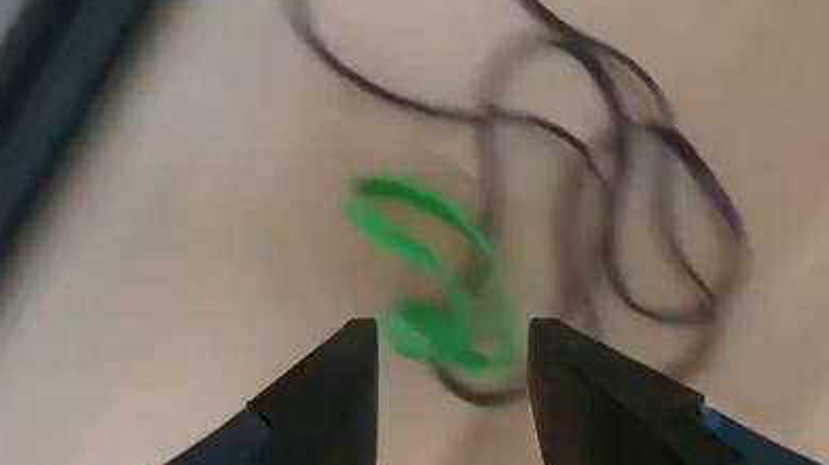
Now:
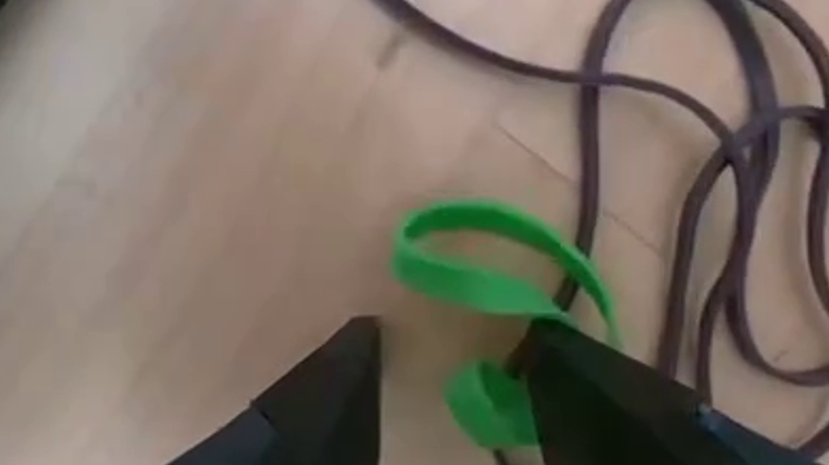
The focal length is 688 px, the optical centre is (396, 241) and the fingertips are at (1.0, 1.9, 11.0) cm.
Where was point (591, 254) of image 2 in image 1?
[496, 229]
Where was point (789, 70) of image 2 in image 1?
[636, 98]
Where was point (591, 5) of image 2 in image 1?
[481, 66]
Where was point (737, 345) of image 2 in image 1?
[620, 297]
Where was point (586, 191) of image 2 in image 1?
[488, 187]
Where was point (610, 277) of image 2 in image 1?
[514, 245]
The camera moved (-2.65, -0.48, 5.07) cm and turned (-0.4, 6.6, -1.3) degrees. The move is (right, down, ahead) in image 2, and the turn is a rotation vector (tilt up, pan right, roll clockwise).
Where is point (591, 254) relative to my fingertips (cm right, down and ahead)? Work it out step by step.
Match in image 1: (496, 229)
Lens distortion: small
Corrected for the turn = (496, 229) rotated by (0.4, -6.6, 1.3) degrees = (416, 226)
Parallax in x = 416 − 591 = -175 px
Pixels from centre = 416 − 396 = 20 px
Depth = (focal length × move right − pixels from centre × move ahead) ÷ parallax = (688 × (-2.65) − 20 × 5.07) ÷ (-175) = (-1823.2 − 101.4) ÷ (-175) = -1924.6 ÷ (-175) = 11.0 cm
Right of the camera = (x − centre x) × depth ÷ focal length = (591 − 396) × 11.0 ÷ 688 = 3.1 cm
Down from the camera = (y − centre y) × depth ÷ focal length = (254 − 241) × 11.0 ÷ 688 = 0.2 cm
From the fingertips = (right, down, depth) − fingertips = (3.1, 0.2, 11.0) − (1.0, 1.9, 11.0) = (2.1, -1.7, 0.0) cm
Between the fingers? maybe
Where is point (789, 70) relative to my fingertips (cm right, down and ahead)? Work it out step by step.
Match in image 1: (636, 98)
Lens distortion: small
Corrected for the turn = (636, 98) rotated by (0.4, -6.6, 1.3) degrees = (554, 102)
Parallax in x = 554 − 789 = -235 px
Pixels from centre = 554 − 396 = 158 px
Depth = (focal length × move right − pixels from centre × move ahead) ÷ parallax = (688 × (-2.65) − 158 × 5.07) ÷ (-235) = (-1823.2 − 801.06) ÷ (-235) = -2624.26 ÷ (-235) = 11.2 cm
Right of the camera = (x − centre x) × depth ÷ focal length = (789 − 396) × 11.2 ÷ 688 = 6.4 cm
Down from the camera = (y − centre y) × depth ÷ focal length = (70 − 241) × 11.2 ÷ 688 = -2.8 cm
From the fingertips = (right, down, depth) − fingertips = (6.4, -2.8, 11.2) − (1.0, 1.9, 11.0) = (5.4, -4.7, 0.2) cm
Between the fingers? no
